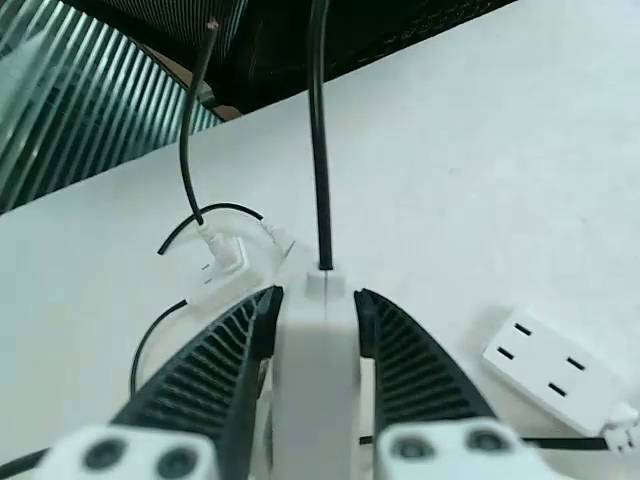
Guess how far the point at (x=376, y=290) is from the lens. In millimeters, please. 252
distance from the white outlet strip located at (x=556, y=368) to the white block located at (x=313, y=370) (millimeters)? 115
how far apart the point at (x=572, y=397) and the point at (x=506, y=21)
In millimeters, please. 237
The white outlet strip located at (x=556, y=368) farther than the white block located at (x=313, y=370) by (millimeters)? 64
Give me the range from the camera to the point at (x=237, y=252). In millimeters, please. 292
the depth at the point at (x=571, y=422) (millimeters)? 172
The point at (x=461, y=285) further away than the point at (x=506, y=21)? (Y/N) N
